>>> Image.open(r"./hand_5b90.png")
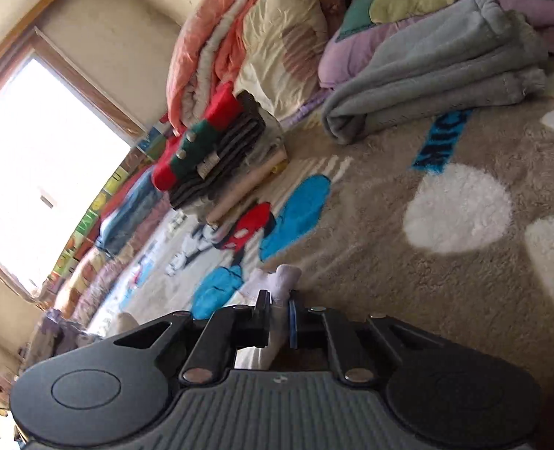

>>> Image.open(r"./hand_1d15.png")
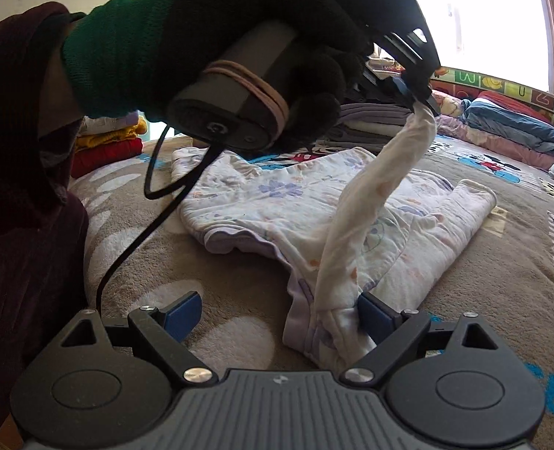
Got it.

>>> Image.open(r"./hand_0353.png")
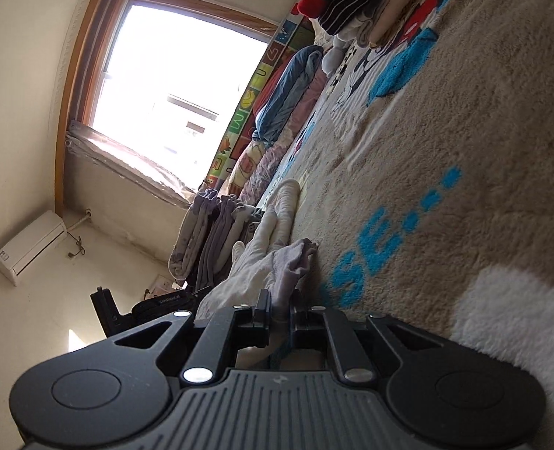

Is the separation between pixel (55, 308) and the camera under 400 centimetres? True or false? True.
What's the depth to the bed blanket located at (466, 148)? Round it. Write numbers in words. Eight centimetres.
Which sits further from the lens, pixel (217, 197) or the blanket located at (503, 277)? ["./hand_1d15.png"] Pixel (217, 197).
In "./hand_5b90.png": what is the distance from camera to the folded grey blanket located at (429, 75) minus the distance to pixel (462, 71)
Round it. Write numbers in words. Two centimetres.
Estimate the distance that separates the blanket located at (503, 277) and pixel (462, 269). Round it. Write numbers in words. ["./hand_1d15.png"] Four centimetres.
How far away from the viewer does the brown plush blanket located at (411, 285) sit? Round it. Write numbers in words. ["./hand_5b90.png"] Twelve centimetres.
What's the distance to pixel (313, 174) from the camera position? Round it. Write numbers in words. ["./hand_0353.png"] Thirty-seven centimetres.
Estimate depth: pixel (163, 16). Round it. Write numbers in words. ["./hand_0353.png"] One hundred forty-nine centimetres.
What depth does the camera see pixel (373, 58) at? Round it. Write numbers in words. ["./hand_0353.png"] Thirty-two centimetres.
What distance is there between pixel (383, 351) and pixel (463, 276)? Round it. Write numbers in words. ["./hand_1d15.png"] Eighteen centimetres.
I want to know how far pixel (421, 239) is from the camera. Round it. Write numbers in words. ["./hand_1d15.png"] Twenty centimetres.
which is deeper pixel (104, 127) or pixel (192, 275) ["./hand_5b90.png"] Pixel (104, 127).
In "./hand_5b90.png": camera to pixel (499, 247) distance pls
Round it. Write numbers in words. Ten centimetres.
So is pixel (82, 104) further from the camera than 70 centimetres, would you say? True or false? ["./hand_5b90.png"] True.
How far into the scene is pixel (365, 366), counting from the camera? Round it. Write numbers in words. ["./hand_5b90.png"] Six centimetres.
